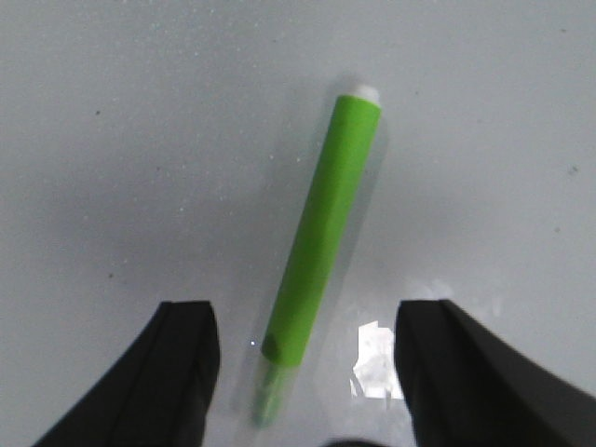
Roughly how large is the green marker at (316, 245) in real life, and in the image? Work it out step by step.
Real size ~ 10.8 cm
Opposite edges: (279, 366), (365, 86)
Size in pixels = sqrt((365 - 279)**2 + (366 - 86)**2) = 293 px
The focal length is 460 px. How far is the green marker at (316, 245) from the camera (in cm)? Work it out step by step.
Distance from the camera = focal length * real size / size in pixels = 460 * 10.8 / 293 = 17.0 cm
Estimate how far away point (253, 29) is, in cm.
16.8
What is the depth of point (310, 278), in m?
0.167
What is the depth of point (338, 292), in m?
0.172
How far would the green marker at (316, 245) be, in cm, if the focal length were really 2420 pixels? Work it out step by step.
Distance from the camera = focal length * real size / size in pixels = 2420 * 10.8 / 293 = 89.2 cm
